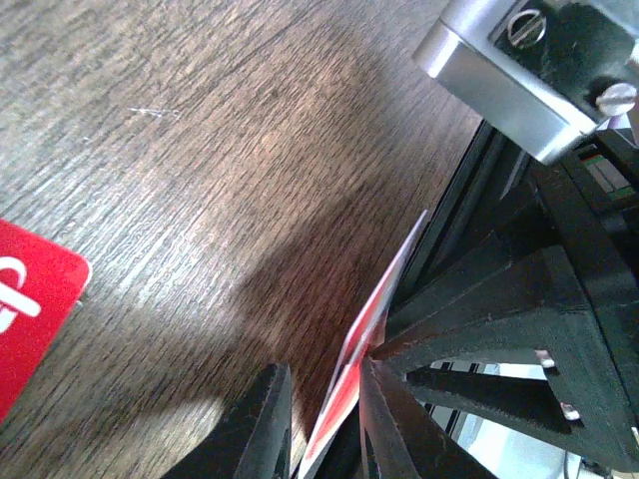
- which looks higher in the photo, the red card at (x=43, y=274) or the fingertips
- In the photo, the red card at (x=43, y=274) appears higher than the fingertips.
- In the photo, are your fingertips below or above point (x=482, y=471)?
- In the photo, the fingertips are above point (x=482, y=471).
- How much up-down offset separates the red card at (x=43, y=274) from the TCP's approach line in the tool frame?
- The red card at (x=43, y=274) is 4.3 cm up.
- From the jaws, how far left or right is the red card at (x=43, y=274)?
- From here, 4.3 cm to the left.
